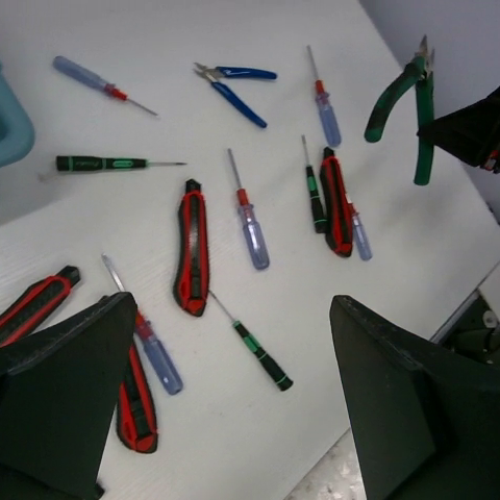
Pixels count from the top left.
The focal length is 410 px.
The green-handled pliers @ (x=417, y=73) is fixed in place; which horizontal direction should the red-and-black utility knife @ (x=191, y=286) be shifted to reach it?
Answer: right
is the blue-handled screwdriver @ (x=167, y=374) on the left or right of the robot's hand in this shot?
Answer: left
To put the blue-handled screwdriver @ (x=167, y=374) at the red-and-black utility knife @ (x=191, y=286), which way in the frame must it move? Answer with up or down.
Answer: up
